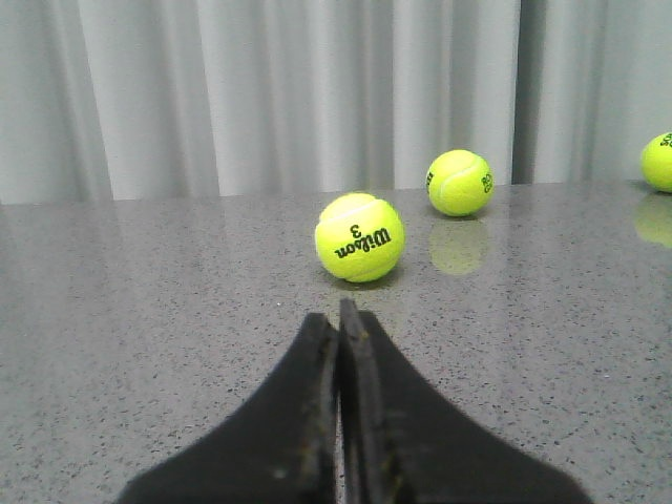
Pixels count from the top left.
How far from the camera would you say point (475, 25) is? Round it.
~61 centimeters
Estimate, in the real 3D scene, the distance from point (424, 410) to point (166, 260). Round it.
~43 centimeters
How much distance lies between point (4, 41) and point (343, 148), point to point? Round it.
~43 centimeters
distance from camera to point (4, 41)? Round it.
~63 centimeters
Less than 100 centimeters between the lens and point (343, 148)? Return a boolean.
true
